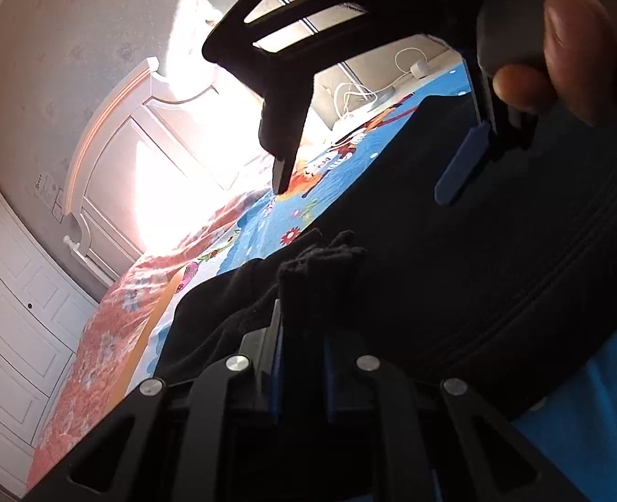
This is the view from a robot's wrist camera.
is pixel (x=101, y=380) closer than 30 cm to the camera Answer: No.
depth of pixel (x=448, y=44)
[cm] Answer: ~7.8 cm.
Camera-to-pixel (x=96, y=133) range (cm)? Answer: ~89.0 cm.
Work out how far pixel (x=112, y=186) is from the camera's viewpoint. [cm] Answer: ~106.0 cm.
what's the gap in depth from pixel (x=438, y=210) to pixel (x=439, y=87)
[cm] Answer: ~20.8 cm.
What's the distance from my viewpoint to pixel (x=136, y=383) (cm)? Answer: ~38.1 cm.
